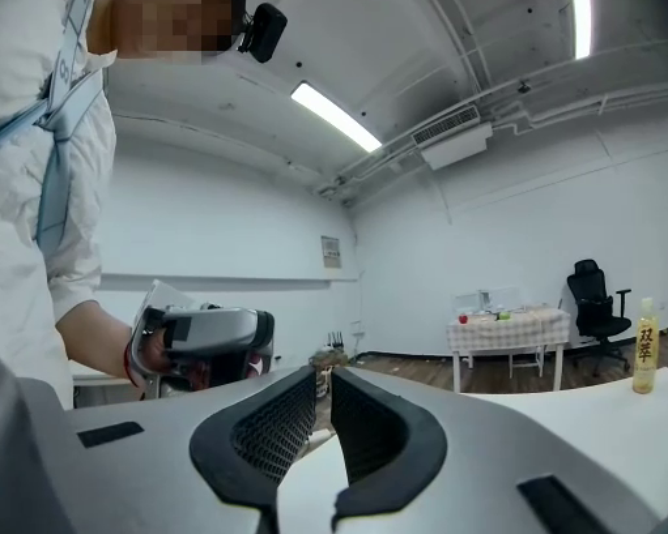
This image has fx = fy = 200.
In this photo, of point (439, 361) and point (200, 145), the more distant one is point (439, 361).
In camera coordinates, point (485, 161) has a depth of 238 cm.
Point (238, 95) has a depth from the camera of 160 cm.
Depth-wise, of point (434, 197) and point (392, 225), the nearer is point (434, 197).
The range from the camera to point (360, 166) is 311 cm.
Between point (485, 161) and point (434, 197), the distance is 98 cm.
